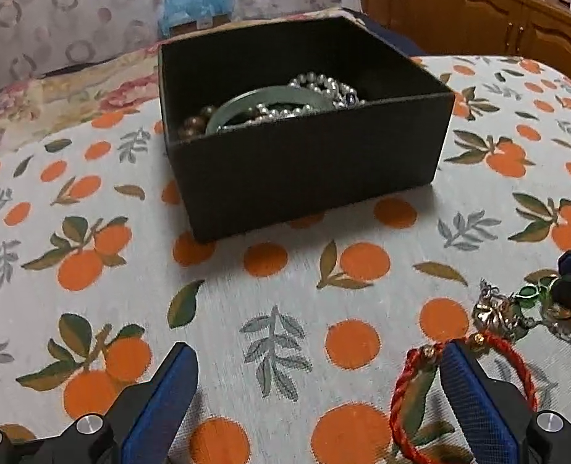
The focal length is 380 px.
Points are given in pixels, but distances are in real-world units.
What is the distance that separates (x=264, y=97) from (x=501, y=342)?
0.178m

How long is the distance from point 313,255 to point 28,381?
0.462 feet

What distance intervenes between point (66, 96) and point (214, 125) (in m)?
1.111

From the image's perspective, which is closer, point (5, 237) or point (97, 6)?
point (5, 237)

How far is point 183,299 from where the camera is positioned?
154 mm

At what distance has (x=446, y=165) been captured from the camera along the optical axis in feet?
0.676

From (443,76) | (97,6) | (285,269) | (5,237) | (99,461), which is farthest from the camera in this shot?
(97,6)

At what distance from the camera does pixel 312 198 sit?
174mm

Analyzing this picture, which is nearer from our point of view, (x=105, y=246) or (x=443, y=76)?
(x=105, y=246)

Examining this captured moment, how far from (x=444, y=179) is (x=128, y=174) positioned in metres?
0.183

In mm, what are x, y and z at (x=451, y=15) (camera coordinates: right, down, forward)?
(713, -979, 1382)

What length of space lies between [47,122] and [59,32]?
1021 millimetres

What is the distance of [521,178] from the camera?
0.198 meters

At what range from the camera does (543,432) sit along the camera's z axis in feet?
0.198

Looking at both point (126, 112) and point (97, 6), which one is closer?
point (126, 112)

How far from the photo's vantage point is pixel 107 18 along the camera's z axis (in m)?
1.554

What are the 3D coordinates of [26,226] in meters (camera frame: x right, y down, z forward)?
(-0.157, -0.005, 0.191)

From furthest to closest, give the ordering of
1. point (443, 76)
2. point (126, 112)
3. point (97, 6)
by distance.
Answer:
point (97, 6) > point (443, 76) > point (126, 112)

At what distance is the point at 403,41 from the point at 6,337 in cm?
132.9

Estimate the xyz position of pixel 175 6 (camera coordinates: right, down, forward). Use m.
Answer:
(-0.579, -1.142, 1.634)

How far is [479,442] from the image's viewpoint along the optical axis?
7.6 cm

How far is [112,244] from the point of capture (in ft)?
0.581

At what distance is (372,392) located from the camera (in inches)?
4.87
